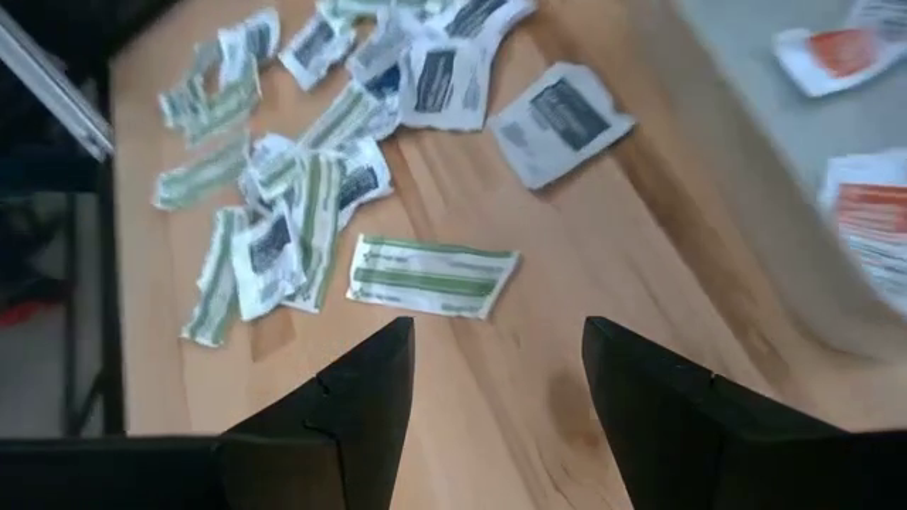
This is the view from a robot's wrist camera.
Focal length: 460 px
* **the single green-striped strip at column 431, row 281 horizontal offset from tool tip (cm):** left by 2.5
* **the single green-striped strip at column 431, row 281 forward separation from the gripper tips along the tool axis (cm):** 10.3
